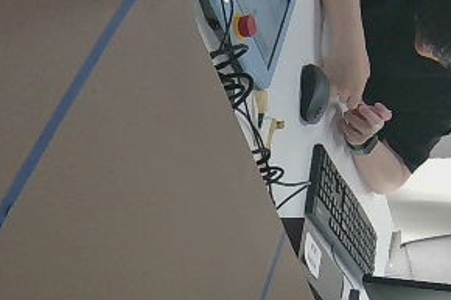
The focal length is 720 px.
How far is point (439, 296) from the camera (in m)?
1.115
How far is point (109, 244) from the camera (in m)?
0.590
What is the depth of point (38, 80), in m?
0.509
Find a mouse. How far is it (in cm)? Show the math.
Position in the image: (313, 100)
Opposite edges: (313, 123), (316, 66)
Apparent size = √((316 − 313)² + (123 − 66)²) = 57 px
Real size ≈ 10.1 cm
Depth = focal length × real size / apparent size = 720 × 10.1 / 57 = 127.6 cm
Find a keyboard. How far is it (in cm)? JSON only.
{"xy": [335, 209], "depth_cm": 141.7}
